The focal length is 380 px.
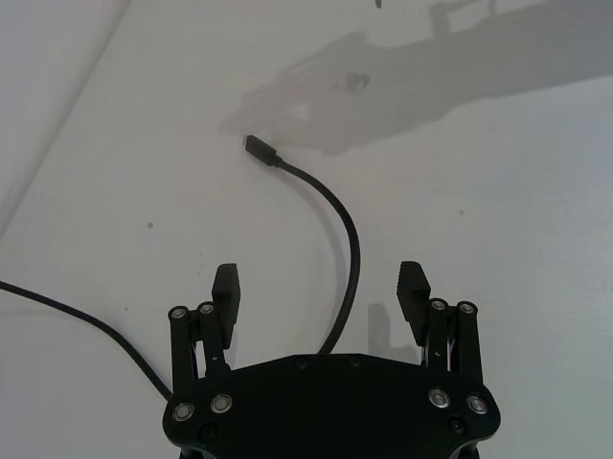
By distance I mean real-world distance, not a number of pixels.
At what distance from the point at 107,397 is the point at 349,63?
0.879 feet

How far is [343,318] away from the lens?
196 millimetres

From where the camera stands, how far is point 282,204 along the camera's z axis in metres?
0.24

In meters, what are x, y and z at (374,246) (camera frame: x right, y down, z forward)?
(0.039, 0.008, 0.211)

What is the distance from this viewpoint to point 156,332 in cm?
21.6

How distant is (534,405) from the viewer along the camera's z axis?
0.16 m

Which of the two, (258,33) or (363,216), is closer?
(363,216)

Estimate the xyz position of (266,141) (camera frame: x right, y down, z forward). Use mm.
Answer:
(-27, -63, 264)

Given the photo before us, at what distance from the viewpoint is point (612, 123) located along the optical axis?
0.21 metres

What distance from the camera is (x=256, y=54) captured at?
307mm

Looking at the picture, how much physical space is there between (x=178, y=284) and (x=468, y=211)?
0.567ft

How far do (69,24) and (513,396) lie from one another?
1.559ft

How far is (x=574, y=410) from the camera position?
0.521 ft

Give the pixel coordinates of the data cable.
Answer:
(351,228)

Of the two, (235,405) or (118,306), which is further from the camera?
(118,306)

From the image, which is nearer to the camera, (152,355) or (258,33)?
(152,355)

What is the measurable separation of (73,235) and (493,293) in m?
0.28

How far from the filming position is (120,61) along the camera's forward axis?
35.7 centimetres
